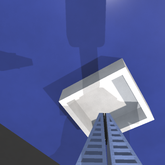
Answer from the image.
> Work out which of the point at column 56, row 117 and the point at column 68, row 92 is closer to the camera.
The point at column 68, row 92.
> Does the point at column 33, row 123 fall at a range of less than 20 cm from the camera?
No.
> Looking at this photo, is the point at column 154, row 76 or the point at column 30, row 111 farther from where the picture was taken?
The point at column 30, row 111.
